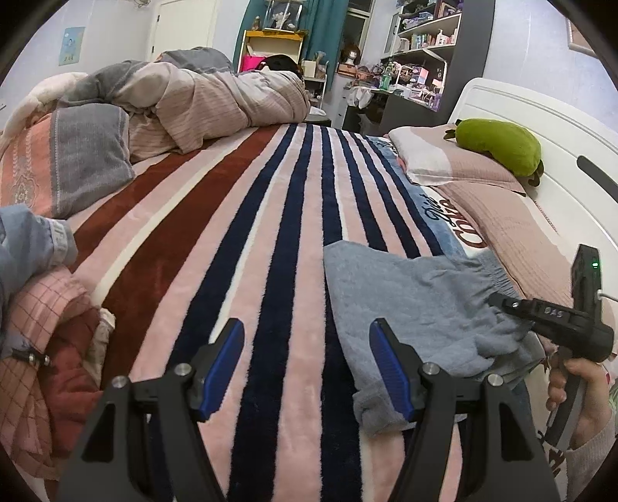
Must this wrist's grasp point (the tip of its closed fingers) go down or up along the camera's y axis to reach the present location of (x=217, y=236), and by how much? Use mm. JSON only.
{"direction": "up", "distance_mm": 67}

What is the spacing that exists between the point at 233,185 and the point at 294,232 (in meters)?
0.178

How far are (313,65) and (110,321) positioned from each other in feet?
8.890

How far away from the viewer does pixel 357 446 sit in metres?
0.144

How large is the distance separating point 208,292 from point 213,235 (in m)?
0.102

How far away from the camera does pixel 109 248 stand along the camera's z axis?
0.236m

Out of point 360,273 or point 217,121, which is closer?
point 360,273

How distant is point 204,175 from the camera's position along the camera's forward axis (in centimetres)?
43.7

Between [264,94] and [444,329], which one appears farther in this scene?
[264,94]

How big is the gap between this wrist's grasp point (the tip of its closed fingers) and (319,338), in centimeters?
9.9

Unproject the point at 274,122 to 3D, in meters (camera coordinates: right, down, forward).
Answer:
(-0.132, -0.546, 0.821)

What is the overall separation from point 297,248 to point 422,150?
2.206ft

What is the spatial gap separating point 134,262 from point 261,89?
0.771 m

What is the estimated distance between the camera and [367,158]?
0.741 m

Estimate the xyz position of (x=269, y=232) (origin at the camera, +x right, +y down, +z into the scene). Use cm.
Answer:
(-5.4, -3.9, 33.4)

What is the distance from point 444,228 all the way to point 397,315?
32.8cm

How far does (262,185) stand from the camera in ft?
1.455

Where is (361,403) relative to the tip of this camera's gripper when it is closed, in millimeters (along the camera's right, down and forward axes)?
(43, 79, 29)

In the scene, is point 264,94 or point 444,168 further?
point 264,94

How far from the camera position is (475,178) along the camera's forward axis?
58.2cm

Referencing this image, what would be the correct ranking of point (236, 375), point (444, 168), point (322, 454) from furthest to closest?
point (444, 168)
point (236, 375)
point (322, 454)

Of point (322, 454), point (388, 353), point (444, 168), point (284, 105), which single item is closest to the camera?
point (388, 353)

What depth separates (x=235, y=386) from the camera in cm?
16.8

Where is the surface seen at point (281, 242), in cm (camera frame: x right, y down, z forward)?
(-3.5, -2.4, 32.2)

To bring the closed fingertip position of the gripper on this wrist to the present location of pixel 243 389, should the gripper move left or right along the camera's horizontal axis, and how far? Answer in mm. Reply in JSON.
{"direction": "left", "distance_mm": 51}

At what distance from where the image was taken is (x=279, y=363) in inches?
7.57

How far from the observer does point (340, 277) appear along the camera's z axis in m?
0.274
